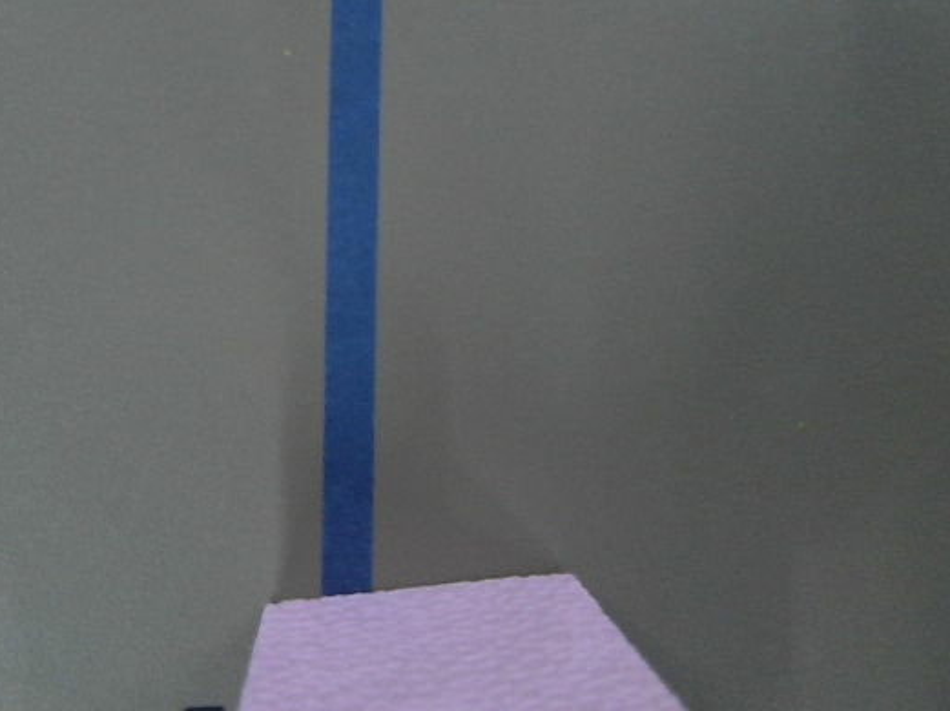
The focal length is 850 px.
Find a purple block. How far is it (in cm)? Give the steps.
Pixel: (511, 642)
Opposite edges: (256, 642), (628, 642)
Size in the image = 628 - 256 = 372 px
Real size ≈ 6.1 cm
Distance from the camera = focal length × real size / size in the image = 850 × 6.1 / 372 = 13.9 cm
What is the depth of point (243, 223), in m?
0.169
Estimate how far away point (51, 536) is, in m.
0.167
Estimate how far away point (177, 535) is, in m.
0.168
